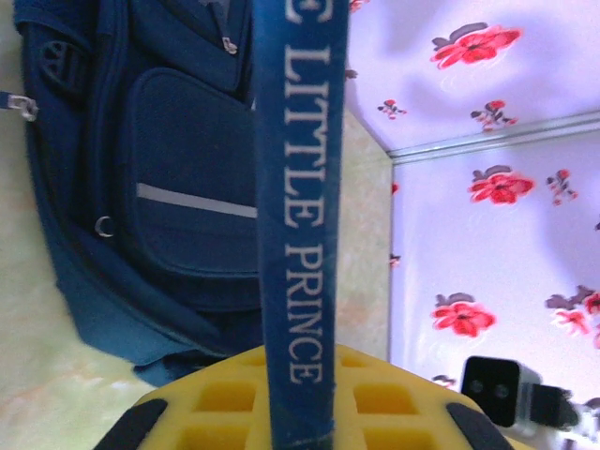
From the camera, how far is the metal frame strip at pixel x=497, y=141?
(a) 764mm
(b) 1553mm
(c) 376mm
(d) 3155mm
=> a
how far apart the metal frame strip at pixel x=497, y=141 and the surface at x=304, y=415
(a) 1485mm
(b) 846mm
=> b
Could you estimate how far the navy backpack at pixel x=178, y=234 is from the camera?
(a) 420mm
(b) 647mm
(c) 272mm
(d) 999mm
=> c
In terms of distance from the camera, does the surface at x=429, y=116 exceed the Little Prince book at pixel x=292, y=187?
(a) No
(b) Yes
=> b
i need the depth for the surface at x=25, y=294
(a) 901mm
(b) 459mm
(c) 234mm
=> c
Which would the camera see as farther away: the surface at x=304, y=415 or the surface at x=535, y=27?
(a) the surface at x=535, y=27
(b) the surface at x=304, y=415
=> a
